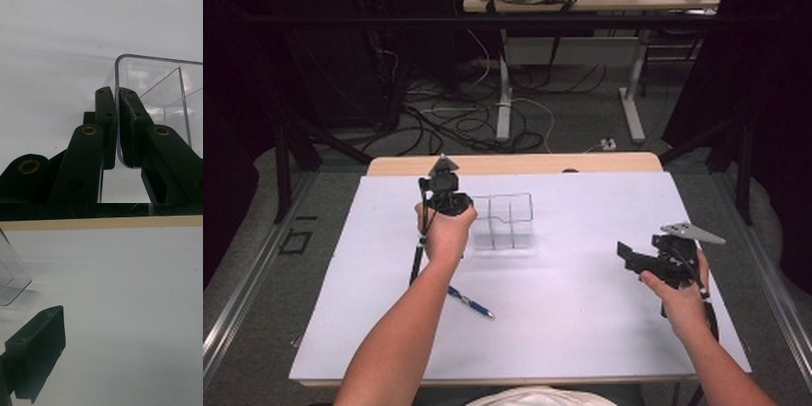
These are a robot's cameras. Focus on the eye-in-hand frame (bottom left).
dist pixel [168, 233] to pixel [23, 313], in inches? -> approx 10.8 inches
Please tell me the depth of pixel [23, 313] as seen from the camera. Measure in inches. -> 10.6 inches or so.
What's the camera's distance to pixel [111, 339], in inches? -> 8.2 inches.
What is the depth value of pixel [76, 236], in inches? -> Pixel [76, 236] sits about 15.4 inches away.
